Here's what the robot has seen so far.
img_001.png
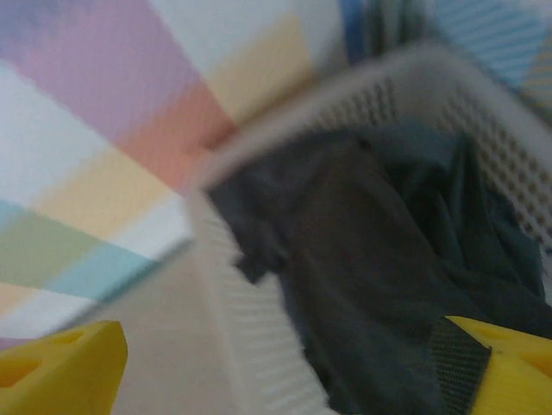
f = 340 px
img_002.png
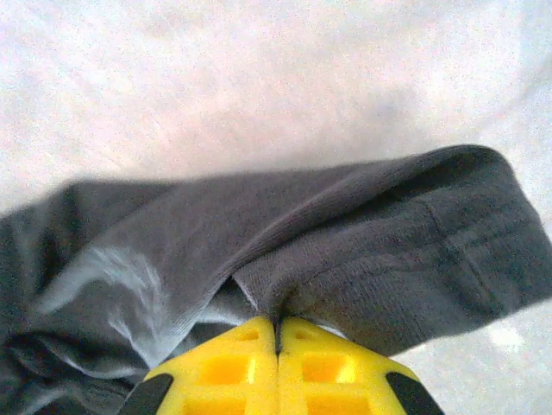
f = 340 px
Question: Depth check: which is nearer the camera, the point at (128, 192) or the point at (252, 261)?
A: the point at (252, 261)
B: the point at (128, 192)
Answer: A: the point at (252, 261)

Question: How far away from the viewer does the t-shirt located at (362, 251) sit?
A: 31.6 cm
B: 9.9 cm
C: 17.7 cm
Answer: B: 9.9 cm

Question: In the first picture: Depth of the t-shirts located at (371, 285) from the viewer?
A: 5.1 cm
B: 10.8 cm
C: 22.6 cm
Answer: C: 22.6 cm

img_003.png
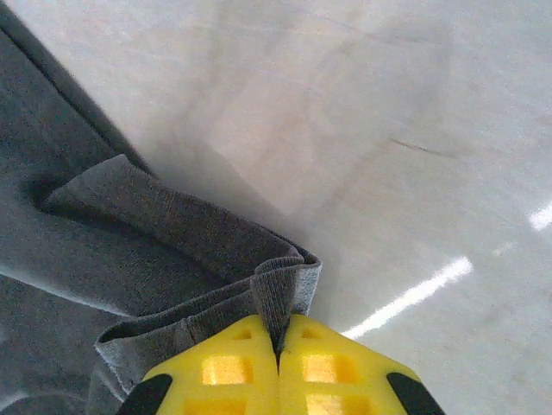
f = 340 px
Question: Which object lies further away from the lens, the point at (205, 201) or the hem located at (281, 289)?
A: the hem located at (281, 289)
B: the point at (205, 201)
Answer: B: the point at (205, 201)

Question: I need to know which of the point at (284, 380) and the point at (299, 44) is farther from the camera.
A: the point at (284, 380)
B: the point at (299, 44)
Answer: B: the point at (299, 44)

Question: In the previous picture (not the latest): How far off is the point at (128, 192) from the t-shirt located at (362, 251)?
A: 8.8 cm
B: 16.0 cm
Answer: B: 16.0 cm

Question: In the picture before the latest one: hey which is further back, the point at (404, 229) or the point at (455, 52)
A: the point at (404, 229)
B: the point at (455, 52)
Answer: B: the point at (455, 52)

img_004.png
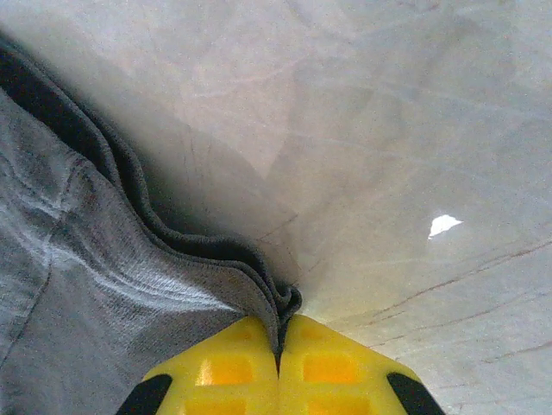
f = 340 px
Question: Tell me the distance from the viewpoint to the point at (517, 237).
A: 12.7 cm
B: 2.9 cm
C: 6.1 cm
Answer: C: 6.1 cm

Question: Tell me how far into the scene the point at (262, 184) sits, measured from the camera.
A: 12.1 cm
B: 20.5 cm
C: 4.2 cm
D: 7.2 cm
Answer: D: 7.2 cm

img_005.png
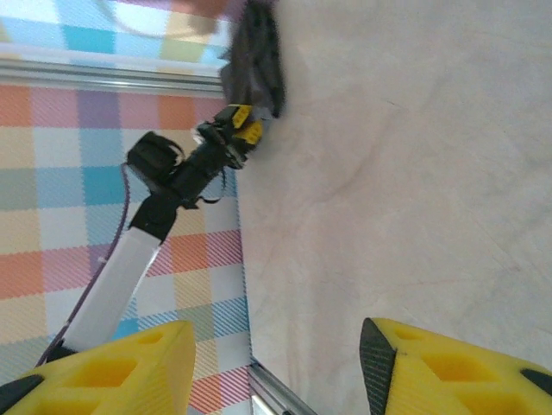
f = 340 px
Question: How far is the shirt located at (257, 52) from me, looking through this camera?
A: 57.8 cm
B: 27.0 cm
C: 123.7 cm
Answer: A: 57.8 cm

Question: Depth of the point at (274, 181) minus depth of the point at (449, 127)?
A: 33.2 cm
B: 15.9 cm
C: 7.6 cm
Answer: A: 33.2 cm

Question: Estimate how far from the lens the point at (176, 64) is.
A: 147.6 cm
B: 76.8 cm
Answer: B: 76.8 cm

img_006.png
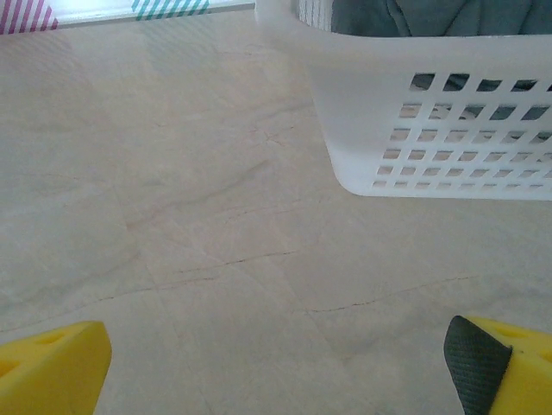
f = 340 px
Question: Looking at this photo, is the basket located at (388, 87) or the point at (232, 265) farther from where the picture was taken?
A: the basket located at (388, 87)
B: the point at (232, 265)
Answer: B: the point at (232, 265)

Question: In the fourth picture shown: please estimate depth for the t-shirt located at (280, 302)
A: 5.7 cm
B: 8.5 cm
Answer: B: 8.5 cm

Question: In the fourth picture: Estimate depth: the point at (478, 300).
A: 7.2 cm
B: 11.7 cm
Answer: A: 7.2 cm

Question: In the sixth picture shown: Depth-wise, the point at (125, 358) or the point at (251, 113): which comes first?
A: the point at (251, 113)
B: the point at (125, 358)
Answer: B: the point at (125, 358)

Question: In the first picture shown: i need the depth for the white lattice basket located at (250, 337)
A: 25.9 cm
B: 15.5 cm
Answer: A: 25.9 cm

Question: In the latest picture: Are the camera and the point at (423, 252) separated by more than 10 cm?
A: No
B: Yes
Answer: B: Yes

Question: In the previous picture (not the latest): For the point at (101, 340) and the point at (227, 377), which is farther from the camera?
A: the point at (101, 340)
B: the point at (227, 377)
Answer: B: the point at (227, 377)

